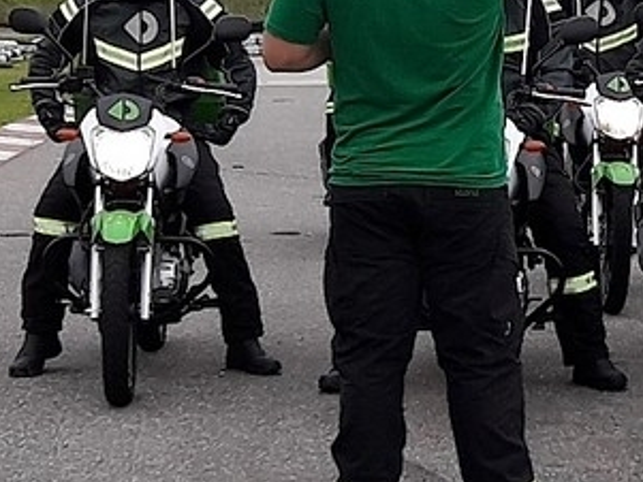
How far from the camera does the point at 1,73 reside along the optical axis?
30.8 m

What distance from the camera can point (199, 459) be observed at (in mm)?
5542

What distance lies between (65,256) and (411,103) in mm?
2765

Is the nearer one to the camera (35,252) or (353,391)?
(353,391)

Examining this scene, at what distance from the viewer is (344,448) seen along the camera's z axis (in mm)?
4503

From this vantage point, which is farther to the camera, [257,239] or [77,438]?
[257,239]

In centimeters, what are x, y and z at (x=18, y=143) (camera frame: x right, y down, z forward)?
(-302, -98, 1671)

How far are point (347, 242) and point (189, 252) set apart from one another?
7.82 ft

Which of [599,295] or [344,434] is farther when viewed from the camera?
[599,295]

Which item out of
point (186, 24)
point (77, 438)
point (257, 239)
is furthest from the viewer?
point (257, 239)

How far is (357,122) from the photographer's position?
4416mm

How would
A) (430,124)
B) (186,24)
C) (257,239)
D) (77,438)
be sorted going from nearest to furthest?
(430,124)
(77,438)
(186,24)
(257,239)

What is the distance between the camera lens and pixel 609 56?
8.55 m

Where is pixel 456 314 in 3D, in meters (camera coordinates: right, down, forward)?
(0.36, 0.20, 4.39)

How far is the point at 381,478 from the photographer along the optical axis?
4.46 metres

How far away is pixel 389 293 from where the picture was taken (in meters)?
4.40

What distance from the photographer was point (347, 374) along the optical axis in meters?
4.47

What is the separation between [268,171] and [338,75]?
10205 millimetres

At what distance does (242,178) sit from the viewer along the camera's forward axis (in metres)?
14.1

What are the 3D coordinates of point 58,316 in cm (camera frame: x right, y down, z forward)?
(-106, 30, 686)

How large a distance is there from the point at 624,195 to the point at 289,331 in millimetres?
1686

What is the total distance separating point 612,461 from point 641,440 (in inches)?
12.0

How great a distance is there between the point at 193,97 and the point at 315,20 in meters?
2.73
